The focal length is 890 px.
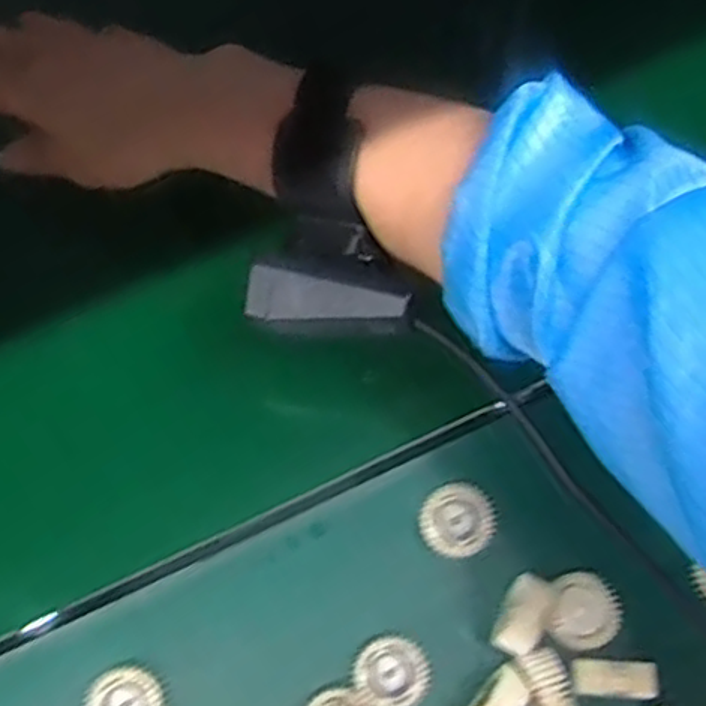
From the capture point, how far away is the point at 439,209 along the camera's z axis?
12.62 inches

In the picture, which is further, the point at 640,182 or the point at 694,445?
the point at 640,182

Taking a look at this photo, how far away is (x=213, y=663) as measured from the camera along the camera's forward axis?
37.5 cm

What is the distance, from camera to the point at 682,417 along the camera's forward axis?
0.863 feet

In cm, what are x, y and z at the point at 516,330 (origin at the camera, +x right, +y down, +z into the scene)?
(5.8, -0.8, 31.5)

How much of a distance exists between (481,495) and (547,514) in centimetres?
3.0

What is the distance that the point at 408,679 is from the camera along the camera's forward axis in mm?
370

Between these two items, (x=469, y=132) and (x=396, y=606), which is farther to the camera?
(x=396, y=606)

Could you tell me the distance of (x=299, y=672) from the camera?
37.7 cm

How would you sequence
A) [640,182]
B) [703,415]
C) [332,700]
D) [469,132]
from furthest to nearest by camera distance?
1. [332,700]
2. [469,132]
3. [640,182]
4. [703,415]

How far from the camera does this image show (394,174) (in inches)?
12.67

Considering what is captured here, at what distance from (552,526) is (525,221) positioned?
0.511 feet

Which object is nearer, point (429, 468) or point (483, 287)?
point (483, 287)

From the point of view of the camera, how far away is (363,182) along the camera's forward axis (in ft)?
1.078

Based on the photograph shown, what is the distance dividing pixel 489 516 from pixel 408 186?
0.506ft

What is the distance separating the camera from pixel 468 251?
305 mm

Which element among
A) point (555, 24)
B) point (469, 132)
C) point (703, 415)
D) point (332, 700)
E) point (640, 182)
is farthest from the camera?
point (555, 24)

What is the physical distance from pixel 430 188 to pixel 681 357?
106 millimetres

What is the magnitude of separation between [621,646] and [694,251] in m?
0.185

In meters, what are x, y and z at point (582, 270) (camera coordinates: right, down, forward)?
(0.076, -0.027, 0.297)

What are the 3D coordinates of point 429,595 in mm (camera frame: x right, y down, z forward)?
(33, 106, 386)

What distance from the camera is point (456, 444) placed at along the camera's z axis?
0.402 m

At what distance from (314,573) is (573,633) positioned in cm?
11.3
